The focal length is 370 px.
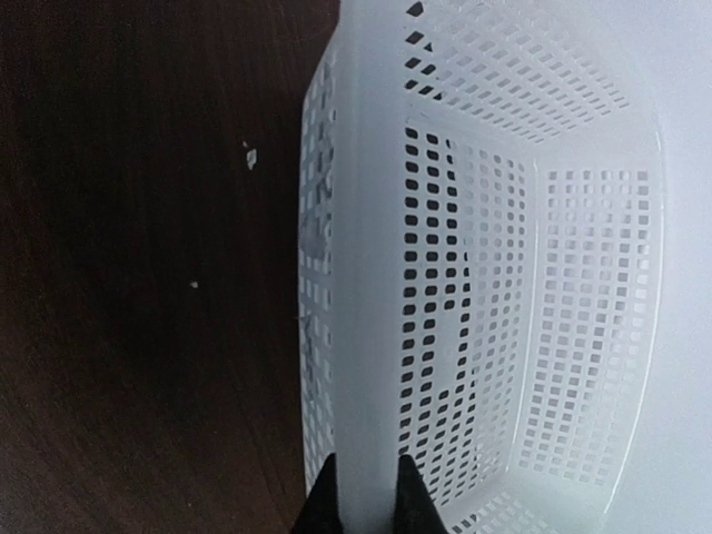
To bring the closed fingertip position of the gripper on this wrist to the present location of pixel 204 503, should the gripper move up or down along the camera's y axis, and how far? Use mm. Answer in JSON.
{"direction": "down", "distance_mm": 43}

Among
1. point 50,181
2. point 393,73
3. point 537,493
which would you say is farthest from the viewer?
point 537,493

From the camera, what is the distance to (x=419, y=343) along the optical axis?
0.663ft

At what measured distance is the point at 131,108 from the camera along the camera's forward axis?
0.100m

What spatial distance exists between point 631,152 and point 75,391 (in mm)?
319

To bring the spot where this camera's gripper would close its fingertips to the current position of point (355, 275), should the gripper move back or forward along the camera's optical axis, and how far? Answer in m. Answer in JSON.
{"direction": "back", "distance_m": 0.030}

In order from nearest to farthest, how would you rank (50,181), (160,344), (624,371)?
(50,181)
(160,344)
(624,371)

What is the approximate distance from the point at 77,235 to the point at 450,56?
156 millimetres

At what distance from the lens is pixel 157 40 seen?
0.101 meters

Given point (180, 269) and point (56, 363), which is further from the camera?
point (180, 269)

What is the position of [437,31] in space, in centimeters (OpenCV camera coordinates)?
(2.8, -9.4, 12.0)

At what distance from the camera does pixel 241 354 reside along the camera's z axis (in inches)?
5.70

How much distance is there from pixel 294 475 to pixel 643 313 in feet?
0.801

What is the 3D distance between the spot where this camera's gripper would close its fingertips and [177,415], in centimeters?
7.8

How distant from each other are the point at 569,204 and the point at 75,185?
0.284 metres

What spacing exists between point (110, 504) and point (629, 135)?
0.341 meters

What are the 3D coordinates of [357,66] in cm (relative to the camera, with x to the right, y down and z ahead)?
(-0.1, -3.7, 5.9)

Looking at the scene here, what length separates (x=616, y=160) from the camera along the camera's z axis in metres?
0.209

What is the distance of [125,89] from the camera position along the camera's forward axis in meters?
0.097

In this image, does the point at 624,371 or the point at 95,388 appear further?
the point at 624,371

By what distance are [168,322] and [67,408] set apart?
48 mm

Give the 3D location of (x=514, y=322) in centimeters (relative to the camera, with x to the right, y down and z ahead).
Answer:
(10.8, 3.2, 25.6)

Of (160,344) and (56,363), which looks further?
(160,344)

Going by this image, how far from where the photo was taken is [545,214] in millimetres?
257

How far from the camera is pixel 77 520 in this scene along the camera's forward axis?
87 millimetres

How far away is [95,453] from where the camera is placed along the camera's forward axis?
0.096m

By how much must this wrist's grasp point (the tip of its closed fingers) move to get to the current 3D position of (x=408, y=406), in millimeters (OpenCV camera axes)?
(23, 20, 109)
